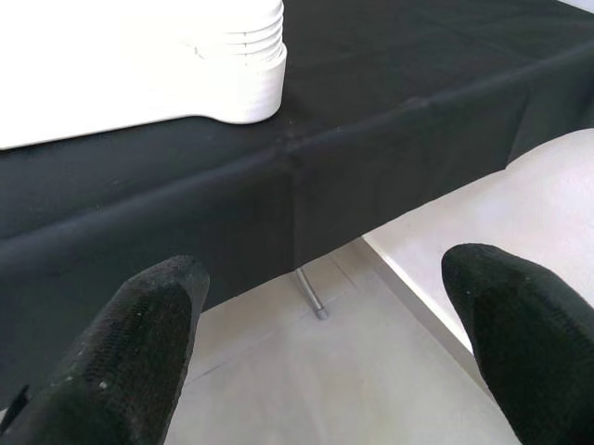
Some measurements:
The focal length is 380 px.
lens-to-spot at [103, 342] distance - 6 cm
camera range to the spot at [116, 188] - 21 cm
shallower of the spot at [269, 385] and the spot at [379, 139] - the spot at [379, 139]
depth order the spot at [242, 159] vs the spot at [452, 257] - farther - the spot at [242, 159]
3D distance between the spot at [242, 159] and the spot at [379, 139] - 11 cm
the spot at [360, 301] depth - 95 cm
